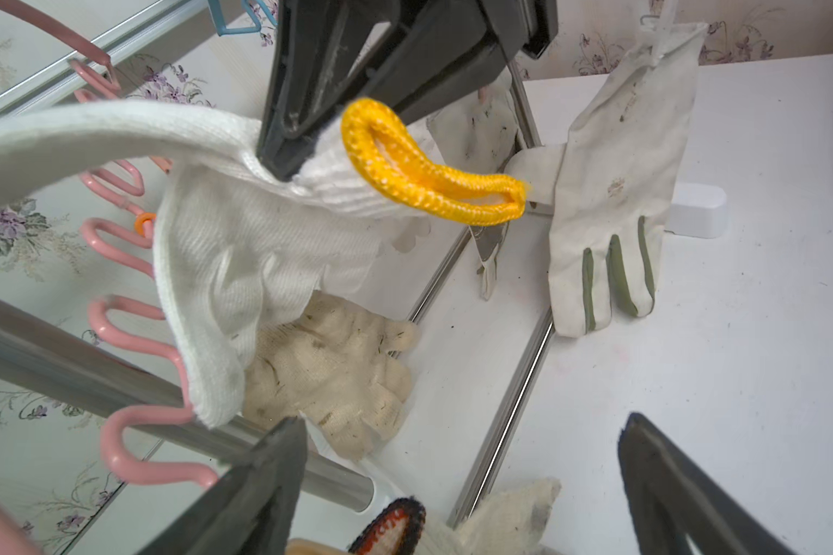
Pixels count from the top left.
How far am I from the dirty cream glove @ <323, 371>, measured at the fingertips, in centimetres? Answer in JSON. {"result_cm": 22.3}
